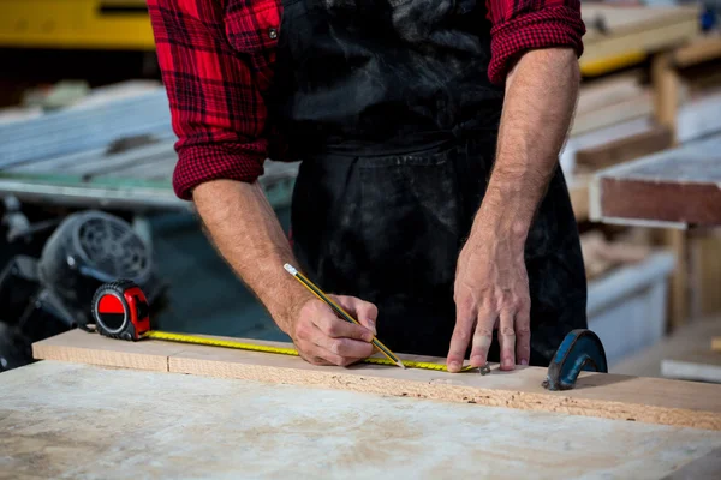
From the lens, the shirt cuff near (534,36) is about 1.961 meters away.
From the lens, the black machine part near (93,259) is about 2.491 meters away.
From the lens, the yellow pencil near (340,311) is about 1.908 meters away.
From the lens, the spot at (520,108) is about 1.963 meters away.
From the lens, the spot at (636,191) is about 2.347 meters away.
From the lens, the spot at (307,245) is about 2.216 meters away.
